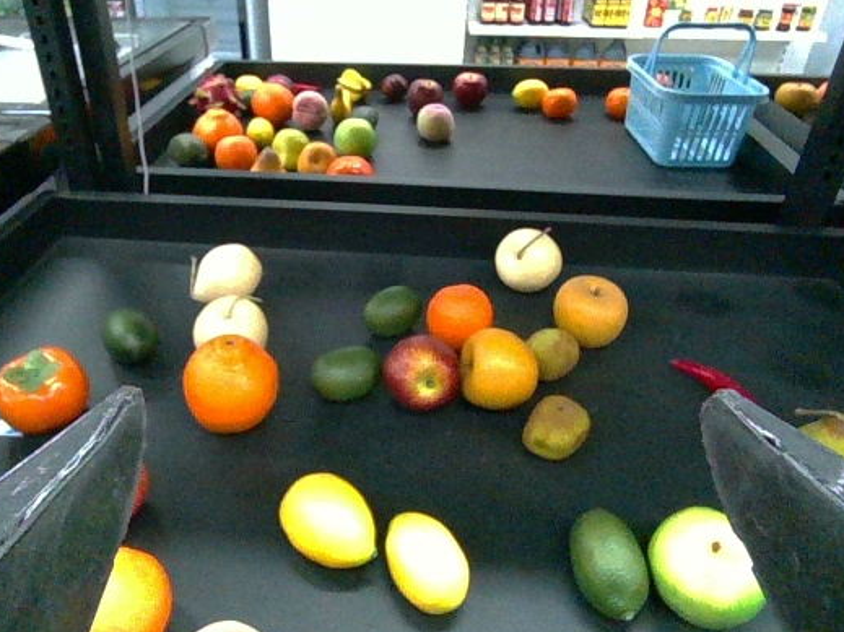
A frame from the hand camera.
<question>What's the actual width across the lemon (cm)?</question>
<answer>The lemon has a width of 6.0 centimeters.</answer>
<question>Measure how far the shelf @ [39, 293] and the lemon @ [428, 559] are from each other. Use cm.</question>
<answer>The actual distance between the shelf and the lemon is close to 67.7 centimeters.</answer>
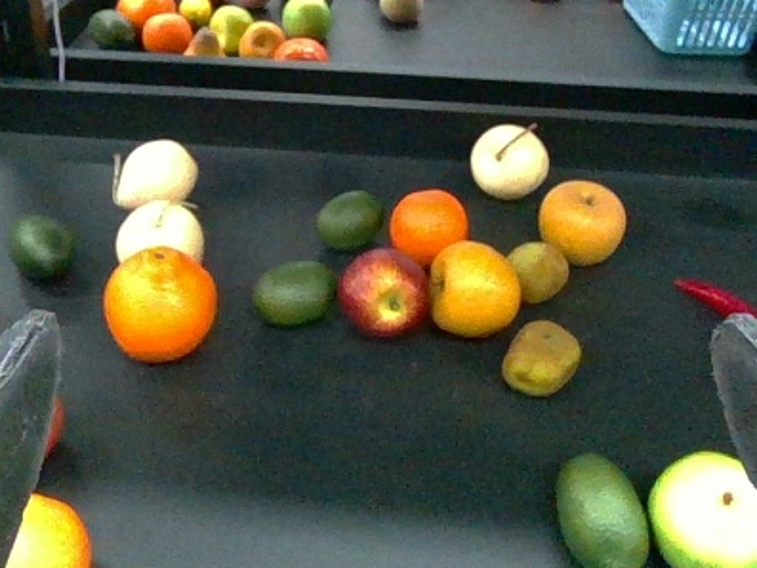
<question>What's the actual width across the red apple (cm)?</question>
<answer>The red apple has a width of 7.9 centimeters.</answer>
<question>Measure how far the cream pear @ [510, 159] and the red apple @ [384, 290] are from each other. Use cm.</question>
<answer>The actual distance between the cream pear and the red apple is close to 28.6 centimeters.</answer>
